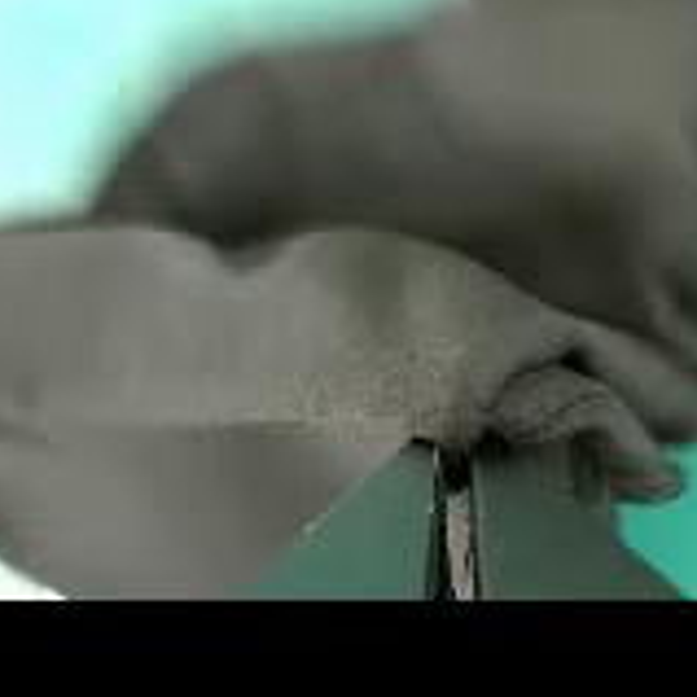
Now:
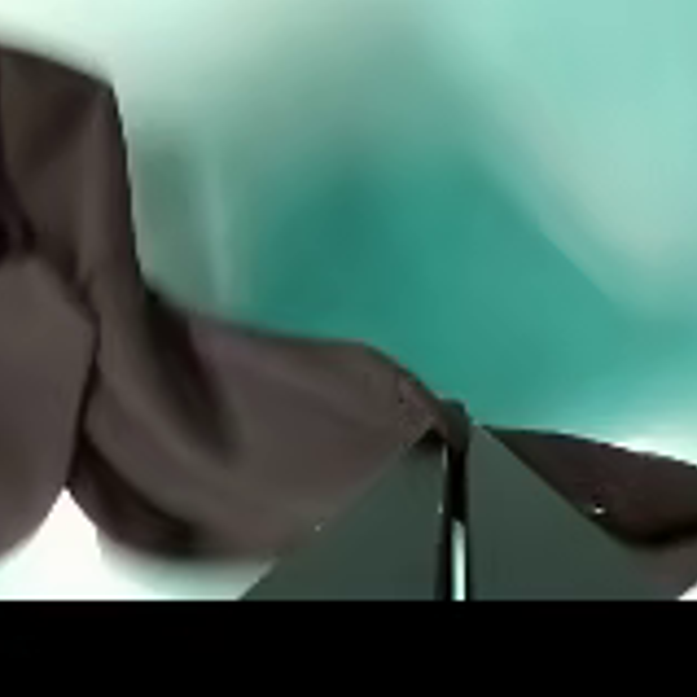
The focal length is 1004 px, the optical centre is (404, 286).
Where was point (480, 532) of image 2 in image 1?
on the gripper
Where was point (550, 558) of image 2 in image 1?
on the gripper
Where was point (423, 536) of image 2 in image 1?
on the gripper
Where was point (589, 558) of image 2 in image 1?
on the gripper
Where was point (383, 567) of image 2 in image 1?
on the gripper
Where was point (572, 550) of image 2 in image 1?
on the gripper
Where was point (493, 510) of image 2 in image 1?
on the gripper
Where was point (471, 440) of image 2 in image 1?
on the gripper
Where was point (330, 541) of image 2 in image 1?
on the gripper
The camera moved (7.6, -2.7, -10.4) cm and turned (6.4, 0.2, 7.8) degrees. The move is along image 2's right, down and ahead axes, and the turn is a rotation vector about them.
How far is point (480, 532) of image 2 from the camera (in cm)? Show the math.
Match in image 1: it moves with the camera, so can't triangulate
Depth by eye: about 12.4 cm
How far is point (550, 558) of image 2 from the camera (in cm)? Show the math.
Match in image 1: it moves with the camera, so can't triangulate
Depth by eye: about 11.3 cm
